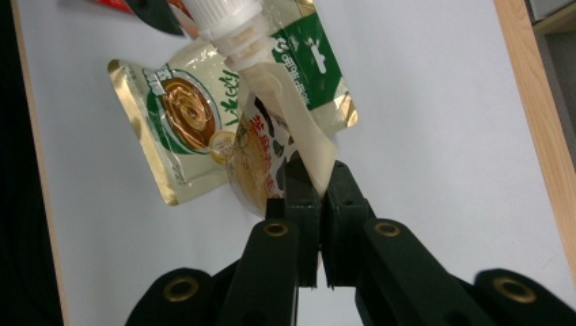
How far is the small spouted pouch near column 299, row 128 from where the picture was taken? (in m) 0.092 metres
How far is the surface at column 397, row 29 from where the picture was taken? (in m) 0.324 metres
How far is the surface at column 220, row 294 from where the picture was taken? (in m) 0.061 metres
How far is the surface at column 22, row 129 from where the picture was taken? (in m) 0.232 metres
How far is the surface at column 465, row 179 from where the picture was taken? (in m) 0.321 metres
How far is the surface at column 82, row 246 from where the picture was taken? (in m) 0.219 metres
